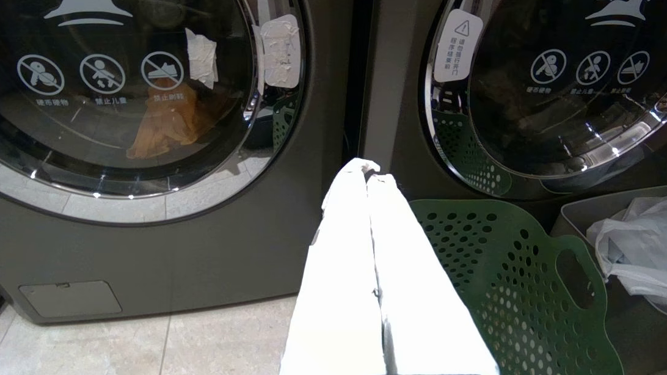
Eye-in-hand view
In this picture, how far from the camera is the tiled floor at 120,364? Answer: Approx. 78.7 cm
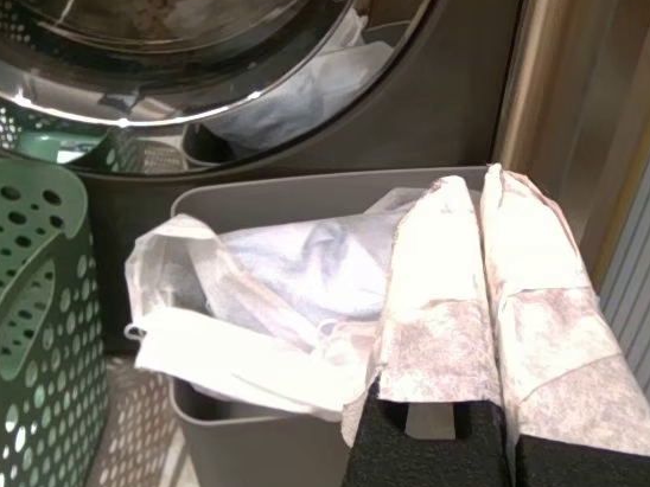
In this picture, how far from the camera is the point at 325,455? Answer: Approx. 59.6 cm
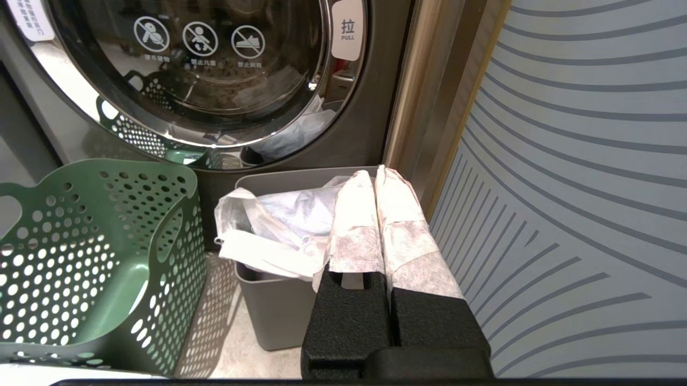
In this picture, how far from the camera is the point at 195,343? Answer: Approx. 74.9 cm
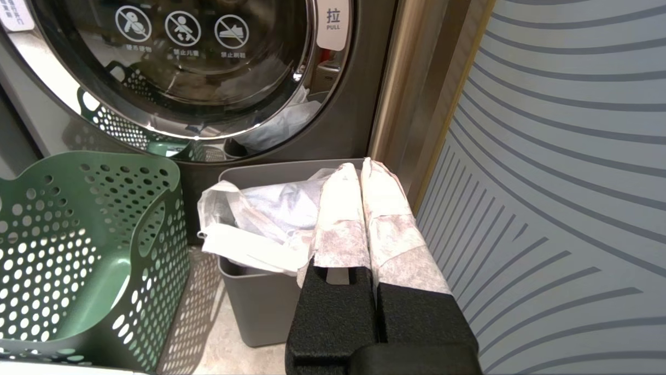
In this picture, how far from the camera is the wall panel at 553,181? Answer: Approx. 19.2 cm
